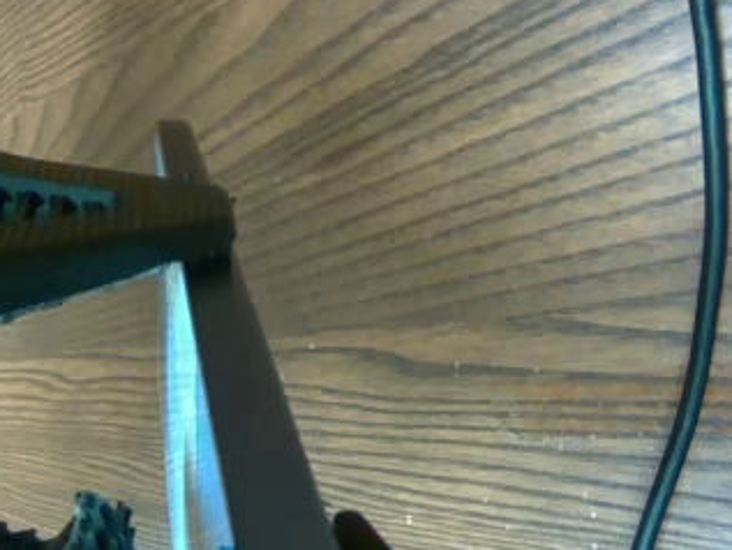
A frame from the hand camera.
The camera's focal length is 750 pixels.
The distance from the camera to pixel (638,308) is 0.199 m.
Pixel (400,264) appears at a camera distance of 0.236 m.
The z-distance from the camera to pixel (356,26) is 0.229 m.
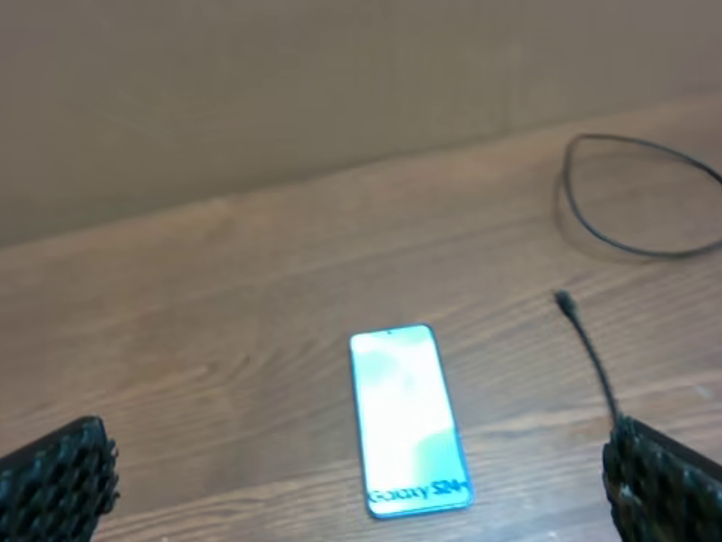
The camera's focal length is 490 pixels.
The distance from the camera to pixel (45,57) is 0.497 m.
Pixel (77,268) appears at a camera distance of 0.563 m.
The z-distance from the camera to pixel (349,121) is 0.600 m.
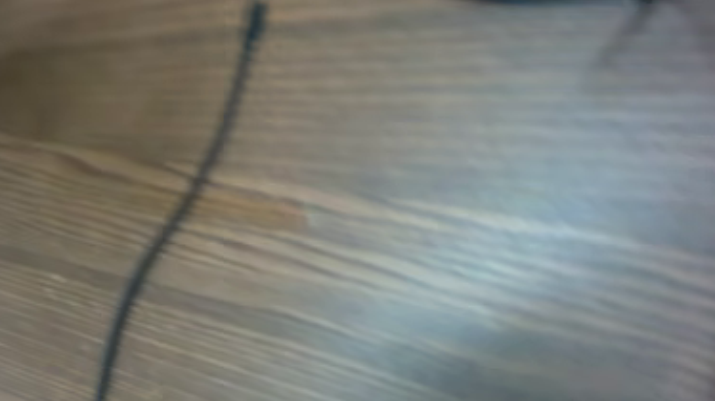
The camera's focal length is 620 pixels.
The distance from the camera to pixel (660,256) is 0.299 m.
Pixel (467,201) appears at a camera distance of 0.322 m.
The z-distance from the camera to pixel (473,285) is 0.315 m.
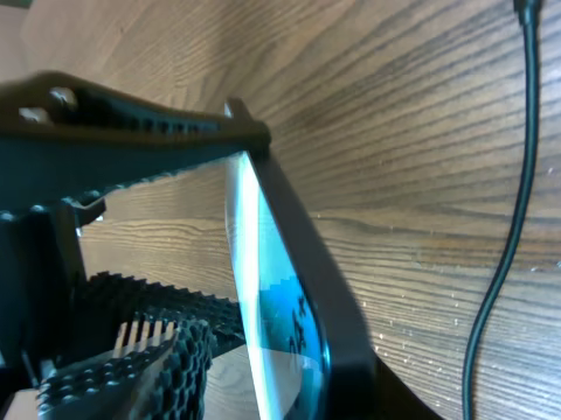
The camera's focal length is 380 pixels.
The distance from the camera to pixel (555,77) is 0.153 m.
Pixel (478,137) appears at a camera distance of 0.179 m.
The z-distance from the camera to pixel (55,354) is 0.144 m.
